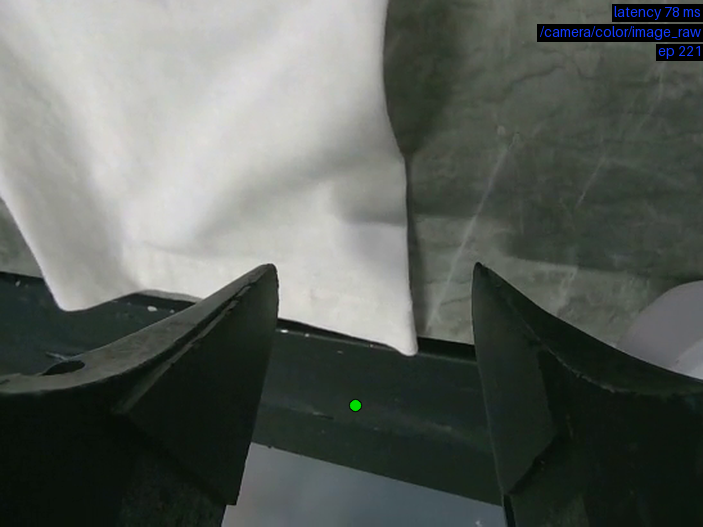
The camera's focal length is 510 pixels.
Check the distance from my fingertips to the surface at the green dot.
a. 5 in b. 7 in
a
